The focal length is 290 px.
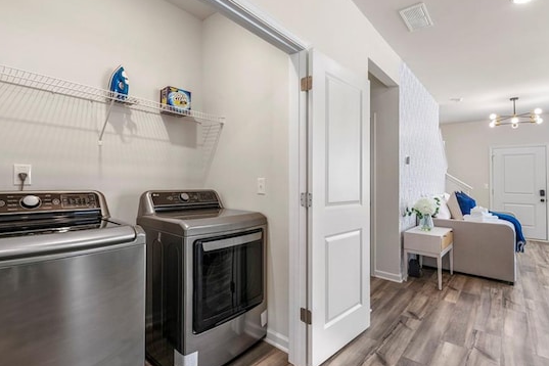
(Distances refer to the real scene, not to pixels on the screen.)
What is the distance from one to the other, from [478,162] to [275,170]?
6327mm

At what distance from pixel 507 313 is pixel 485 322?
36 centimetres

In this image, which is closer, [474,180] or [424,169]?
[424,169]

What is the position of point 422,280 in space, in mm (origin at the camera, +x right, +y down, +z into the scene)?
(1755, 1151, 3393)

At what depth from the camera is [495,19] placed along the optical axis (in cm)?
249

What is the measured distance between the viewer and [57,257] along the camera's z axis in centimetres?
116

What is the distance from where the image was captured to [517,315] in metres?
2.50

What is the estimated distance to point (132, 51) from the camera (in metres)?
2.17

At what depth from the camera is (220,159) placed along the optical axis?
244 cm

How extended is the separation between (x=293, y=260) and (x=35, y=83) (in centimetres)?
184

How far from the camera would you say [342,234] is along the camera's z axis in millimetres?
2008

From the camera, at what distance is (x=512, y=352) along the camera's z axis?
1959 mm

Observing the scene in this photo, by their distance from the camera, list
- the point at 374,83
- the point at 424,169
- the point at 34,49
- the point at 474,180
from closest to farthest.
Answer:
the point at 34,49, the point at 374,83, the point at 424,169, the point at 474,180

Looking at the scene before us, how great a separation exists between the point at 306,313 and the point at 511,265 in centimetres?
286

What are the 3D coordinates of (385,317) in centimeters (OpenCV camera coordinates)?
(96, 116, 249)

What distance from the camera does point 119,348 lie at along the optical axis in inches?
52.7

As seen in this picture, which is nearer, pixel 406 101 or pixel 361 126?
pixel 361 126

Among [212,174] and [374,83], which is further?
[374,83]

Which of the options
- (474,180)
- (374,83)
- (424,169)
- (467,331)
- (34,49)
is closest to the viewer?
(34,49)

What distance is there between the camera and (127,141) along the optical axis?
7.06ft

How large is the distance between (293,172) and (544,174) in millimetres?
6504

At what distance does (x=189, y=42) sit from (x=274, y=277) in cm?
208

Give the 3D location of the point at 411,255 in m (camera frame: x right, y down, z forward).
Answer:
(1.76, 0.92, 3.68)
